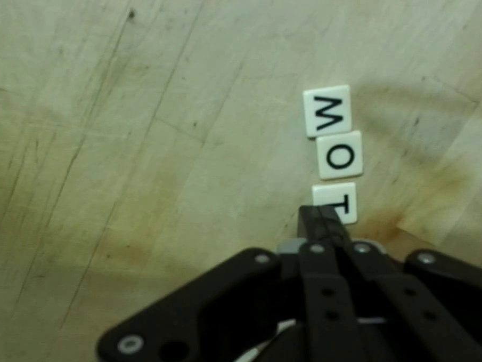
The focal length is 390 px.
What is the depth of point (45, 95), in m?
0.158
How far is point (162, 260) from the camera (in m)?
0.182
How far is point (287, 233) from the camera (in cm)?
17.8
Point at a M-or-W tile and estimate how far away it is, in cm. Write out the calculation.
Position in the image: (328, 111)
Opposite edges: (325, 87), (330, 134)
Size in the image = sqrt((330 - 325)^2 + (134 - 87)^2) = 47 px
Real size ≈ 1.9 cm
Depth = focal length * real size / size in the image = 390 * 1.9 / 47 = 15.8 cm
